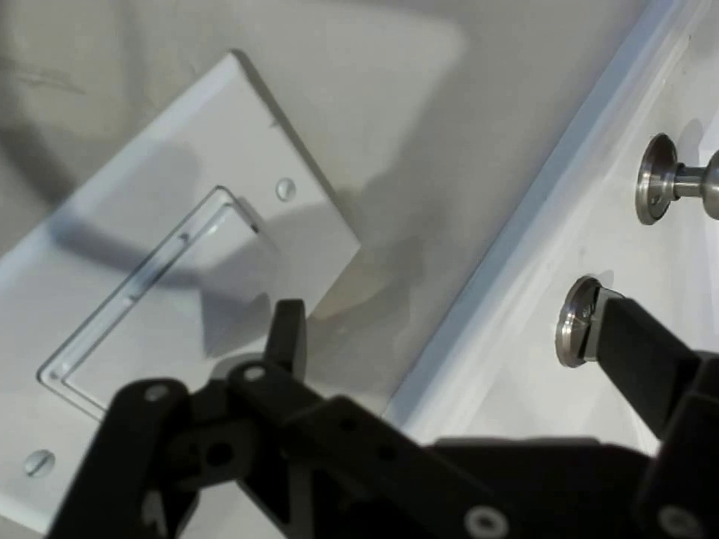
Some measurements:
Operator: Distance of the white switch plate at pixel (21, 323) from the lens (inches)? Format: JSON
Robot: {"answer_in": 4.9}
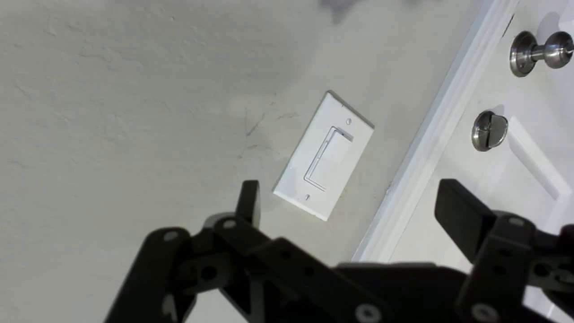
Operator: Distance of the wall at pixel (134, 134) from the lens (inches)? Format: JSON
Robot: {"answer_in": 10.9}
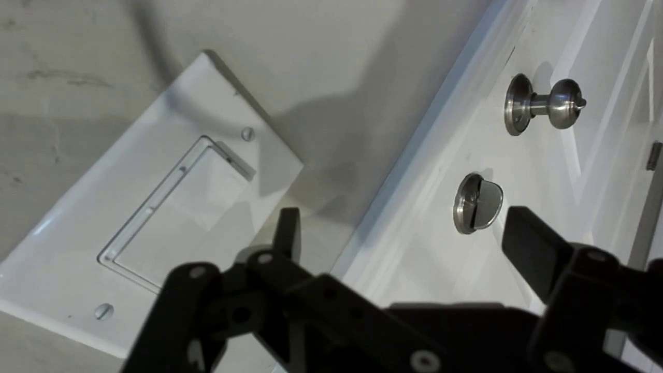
Operator: Distance of the wall at pixel (342, 52) from the lens (inches)? Format: JSON
Robot: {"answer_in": 8.9}
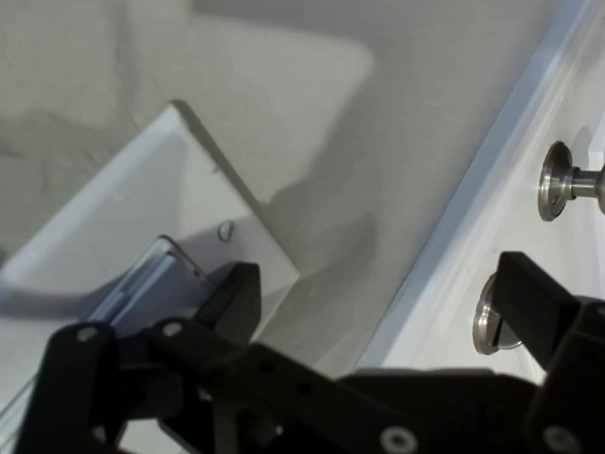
Operator: Distance of the white switch plate at pixel (126, 208) from the lens (inches)? Format: JSON
Robot: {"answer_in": 4.7}
